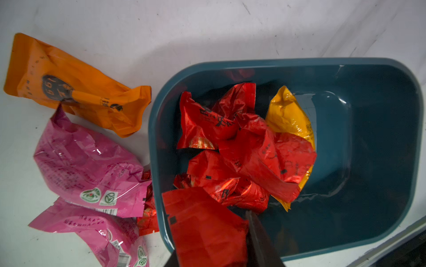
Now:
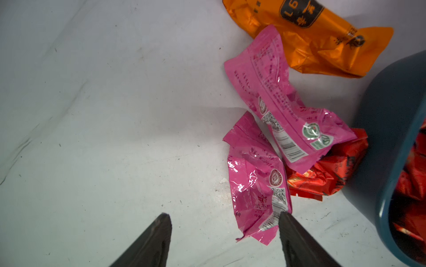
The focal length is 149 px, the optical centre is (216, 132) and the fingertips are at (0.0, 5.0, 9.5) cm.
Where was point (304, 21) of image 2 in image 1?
[68, 99]
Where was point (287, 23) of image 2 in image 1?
[62, 101]
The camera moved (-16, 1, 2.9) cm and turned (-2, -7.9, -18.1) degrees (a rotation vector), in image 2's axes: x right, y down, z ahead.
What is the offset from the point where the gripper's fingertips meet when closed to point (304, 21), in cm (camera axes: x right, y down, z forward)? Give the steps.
In image 1: (68, 99)
Lens distortion: small
With the camera's turn undone = (68, 99) rotated by (2, 7.9, 18.1) degrees = (118, 60)
Shift in x = 118 - 304 = -186 px
Pixels from centre = 118 - 216 = -98 px
Depth = (focal length · move right - pixels from centre · move ahead) / shift = (149 · (-16) - (-98) · 2.9) / (-186) = (-2384 - (-284.2)) / (-186) = -2099.8 / (-186) = 11.3 cm
Right of the camera ≈ 6.6 cm
Down from the camera ≈ -7.9 cm
Offset = (right, down, depth) - fingertips = (6.6, -7.9, 11.3) - (0.0, 5.0, 9.5) = (6.6, -12.9, 1.8) cm
If I closed now, would that point be between the fingertips? no
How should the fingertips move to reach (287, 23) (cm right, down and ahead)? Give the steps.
In image 1: (62, 101)
Lens distortion: small
With the camera's turn undone = (62, 101) rotated by (2, 7.9, 18.1) degrees = (113, 61)
Shift in x = 113 - 287 = -174 px
Pixels from centre = 113 - 216 = -103 px
Depth = (focal length · move right - pixels from centre · move ahead) / shift = (149 · (-16) - (-103) · 2.9) / (-174) = (-2384 - (-298.7)) / (-174) = -2085.3 / (-174) = 12.0 cm
Right of the camera ≈ 5.7 cm
Down from the camera ≈ -8.2 cm
Offset = (right, down, depth) - fingertips = (5.7, -8.2, 12.0) - (0.0, 5.0, 9.5) = (5.7, -13.2, 2.5) cm
If I closed now, would that point be between the fingertips? no
